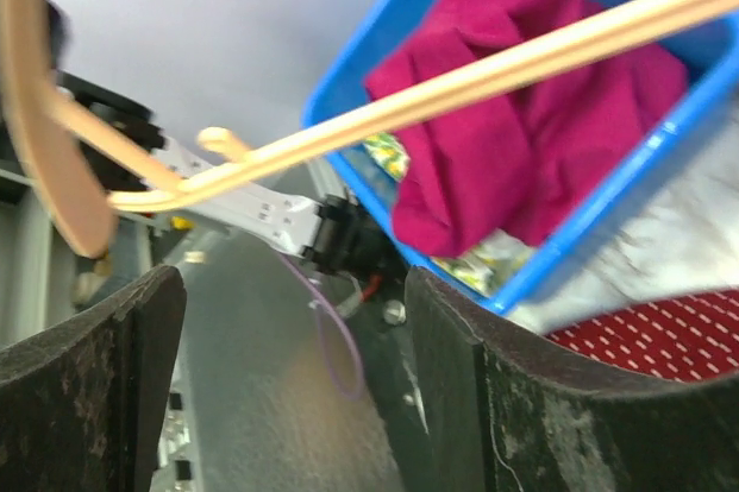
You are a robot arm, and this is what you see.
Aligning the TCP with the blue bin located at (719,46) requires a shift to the right.
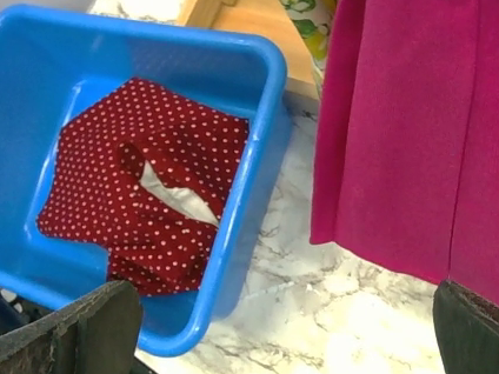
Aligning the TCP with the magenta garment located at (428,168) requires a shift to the right.
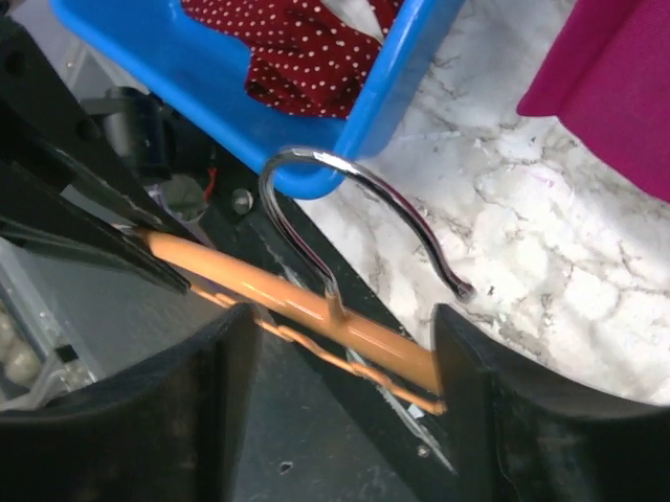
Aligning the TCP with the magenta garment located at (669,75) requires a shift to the right.
